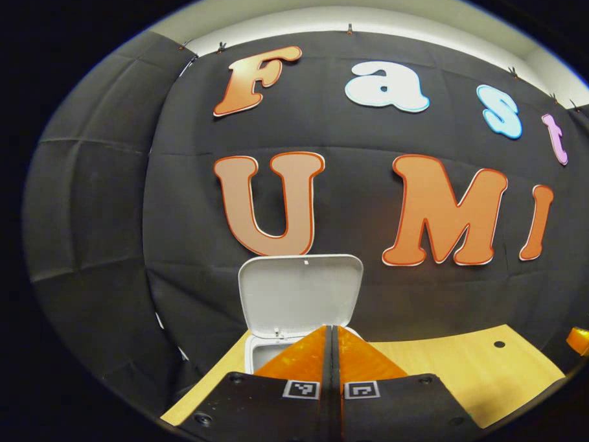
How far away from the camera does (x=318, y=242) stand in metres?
0.518

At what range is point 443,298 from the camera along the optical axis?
477 mm

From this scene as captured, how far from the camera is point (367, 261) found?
503 millimetres

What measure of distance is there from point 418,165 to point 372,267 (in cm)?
32.3

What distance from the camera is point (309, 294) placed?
1.087ft

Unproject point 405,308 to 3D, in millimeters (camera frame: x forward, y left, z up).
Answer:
(514, -329, -303)

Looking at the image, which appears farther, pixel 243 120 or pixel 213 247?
pixel 213 247

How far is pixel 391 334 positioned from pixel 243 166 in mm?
769

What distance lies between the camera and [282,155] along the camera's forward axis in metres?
0.466

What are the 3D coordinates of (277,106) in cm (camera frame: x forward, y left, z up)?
(50.1, 6.2, 36.1)

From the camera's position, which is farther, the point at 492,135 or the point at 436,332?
the point at 436,332

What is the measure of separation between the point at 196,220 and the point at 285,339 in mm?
466

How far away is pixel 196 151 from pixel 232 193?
0.215 meters

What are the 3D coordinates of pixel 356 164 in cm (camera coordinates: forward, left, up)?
(47.1, -14.4, 15.8)

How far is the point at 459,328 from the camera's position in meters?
0.489

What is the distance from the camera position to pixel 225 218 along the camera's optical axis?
596 mm

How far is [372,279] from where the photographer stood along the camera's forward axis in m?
0.512

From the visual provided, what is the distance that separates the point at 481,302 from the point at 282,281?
69.8 centimetres

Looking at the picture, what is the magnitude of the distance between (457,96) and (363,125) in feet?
1.113

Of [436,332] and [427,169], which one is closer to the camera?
[427,169]

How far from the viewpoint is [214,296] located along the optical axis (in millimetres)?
652
